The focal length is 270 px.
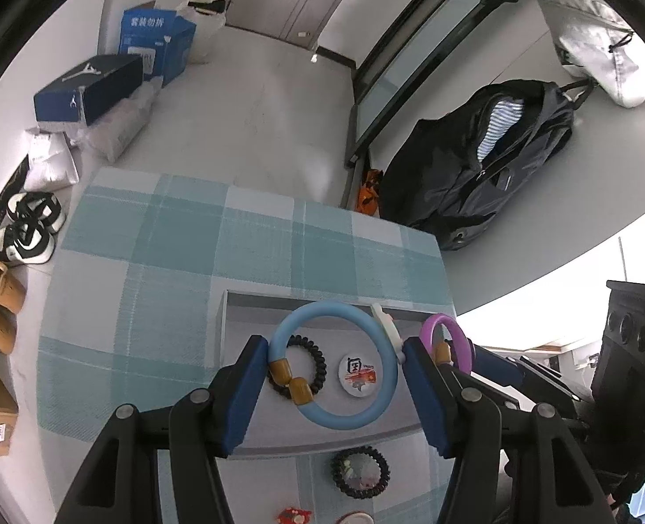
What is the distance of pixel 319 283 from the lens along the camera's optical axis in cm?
25.8

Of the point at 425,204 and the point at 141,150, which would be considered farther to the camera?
the point at 141,150

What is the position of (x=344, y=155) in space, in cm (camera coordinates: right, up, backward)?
(9.5, 47.7, -114.8)

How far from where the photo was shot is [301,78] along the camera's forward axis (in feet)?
4.575

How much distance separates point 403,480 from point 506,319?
1.687 ft

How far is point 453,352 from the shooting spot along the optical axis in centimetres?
16.3

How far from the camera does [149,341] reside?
167mm

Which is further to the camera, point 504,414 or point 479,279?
point 479,279

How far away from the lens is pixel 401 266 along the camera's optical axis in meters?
0.319

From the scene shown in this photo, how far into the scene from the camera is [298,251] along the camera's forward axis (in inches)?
10.37

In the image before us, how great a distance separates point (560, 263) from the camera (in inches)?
12.54

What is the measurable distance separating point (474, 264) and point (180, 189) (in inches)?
21.01

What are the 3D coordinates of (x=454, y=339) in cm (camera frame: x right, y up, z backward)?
(8.9, -5.2, -16.2)

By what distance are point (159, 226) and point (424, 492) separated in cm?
37.0

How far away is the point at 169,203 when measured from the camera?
0.222 meters

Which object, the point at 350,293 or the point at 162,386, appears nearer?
the point at 162,386

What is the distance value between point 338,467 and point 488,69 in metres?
0.866

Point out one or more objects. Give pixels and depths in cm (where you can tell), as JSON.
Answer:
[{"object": "black coil hair tie", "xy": [310, 359]}, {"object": "checked desk", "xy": [167, 249], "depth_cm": 20.4}, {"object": "round badge", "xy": [362, 372], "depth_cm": 22.8}, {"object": "bangle", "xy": [337, 366]}, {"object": "grey tray", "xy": [246, 311], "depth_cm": 18.4}]
